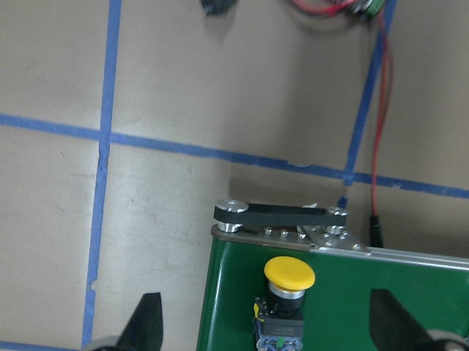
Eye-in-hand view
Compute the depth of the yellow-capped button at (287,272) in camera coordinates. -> Looks like 29.5 cm.
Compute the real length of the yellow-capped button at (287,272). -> It comes to about 4.4 cm.
